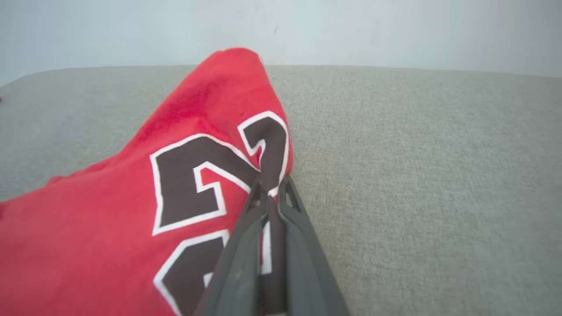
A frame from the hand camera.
- Say the depth of the spot at pixel (392, 62). Reply in plain English.
- Its depth is about 0.404 m.
- hey which is further back, the spot at pixel (471, 116) or the spot at pixel (307, 39)
Reply in plain English.
- It would be the spot at pixel (307, 39).
- Does the spot at pixel (200, 17) lie beyond 0.6 m of the camera?
- No.
- Compare the depth of the spot at pixel (385, 85) and the spot at pixel (442, 177); which is closer to the camera? Reply in plain English.
- The spot at pixel (442, 177), I think.
- Estimate how far from the lens the spot at pixel (436, 88) is. Reply in plain English.
- It's 0.226 m away.
- Not the pixel distance, the real one: how far is the spot at pixel (200, 17) from the spot at pixel (307, 39)? Reply in plain English.
- The distance is about 0.215 m.
- Let me check the distance from the spot at pixel (385, 85) to the spot at pixel (392, 62). Reply in plain English.
- It's about 0.226 m.
